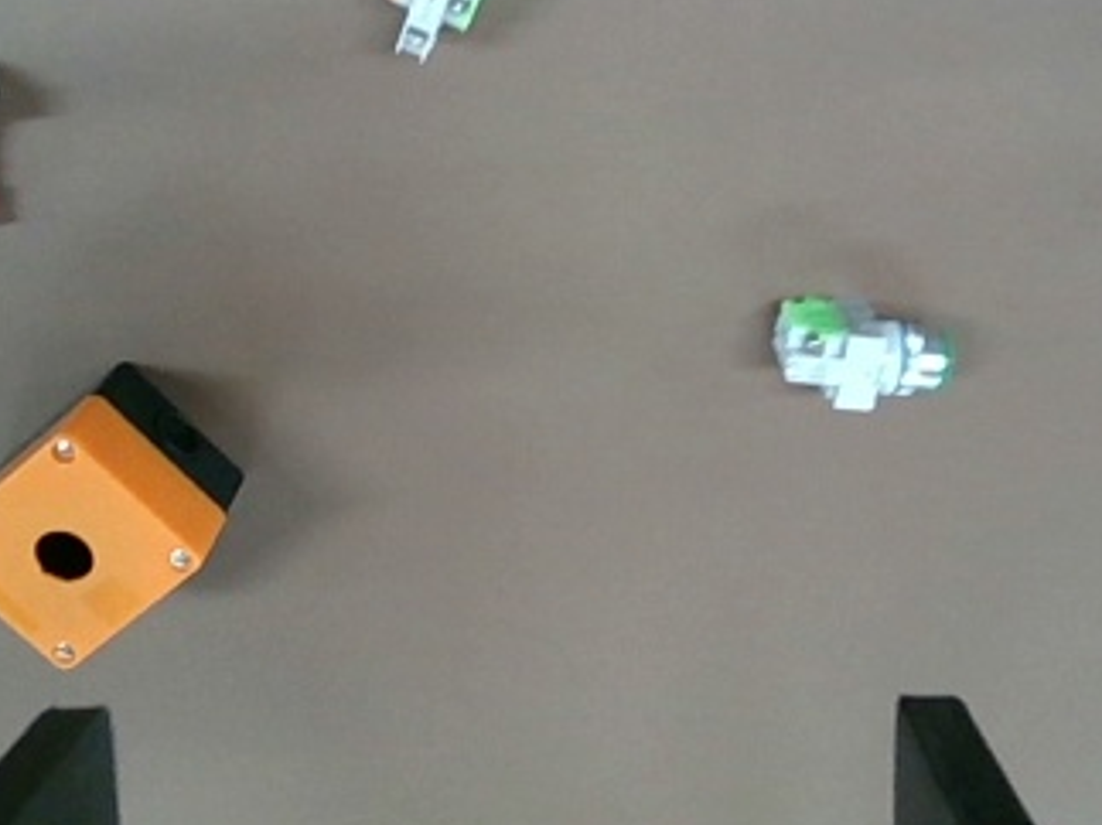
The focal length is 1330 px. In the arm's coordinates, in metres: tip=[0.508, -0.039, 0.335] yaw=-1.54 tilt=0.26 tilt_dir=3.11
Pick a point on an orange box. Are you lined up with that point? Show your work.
Orange box: at (80, 513)
Where the gripper would land: (581, 85)
Error right in the picture: about -0.182 m
Error up in the picture: about -0.137 m
Picture right, in the arm's axes = (cos(yaw), sin(yaw)) = (cos(-1.54), sin(-1.54)) = (0.031, -1.000)
Picture up, in the arm's axes = (-sin(yaw), cos(yaw)) = (1.000, 0.031)
Move = error right * picture right + error up * picture up = -0.182 * (0.031, -1.000) + (-0.137) * (1.000, 0.031) = (-0.143, 0.178) m
Target = tip + move = (0.508, -0.039) + (-0.143, 0.178) = (0.365, 0.139) m
Distance to move = sqrt((-0.143)^2 + 0.178^2) = 0.228 m
Lined up (within 0.02 m)? 0.228 >= 0.02, so no
